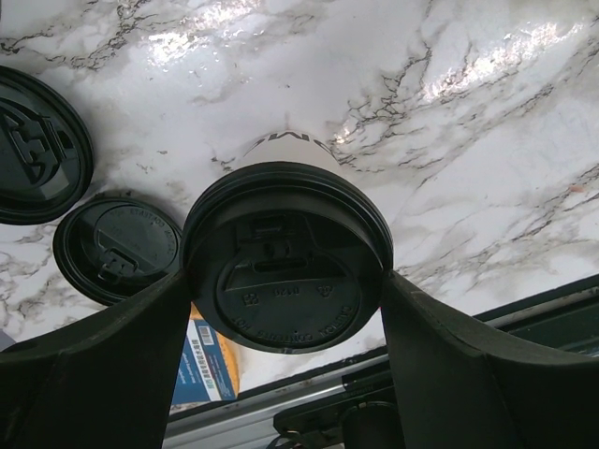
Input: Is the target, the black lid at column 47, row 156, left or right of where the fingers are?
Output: left
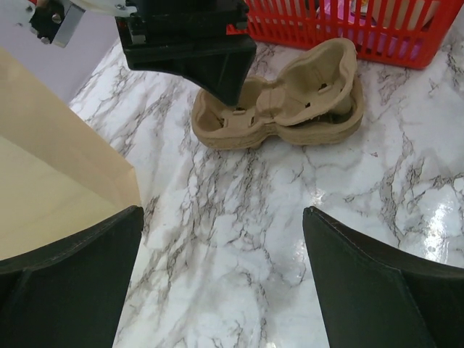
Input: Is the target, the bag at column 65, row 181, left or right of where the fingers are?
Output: left
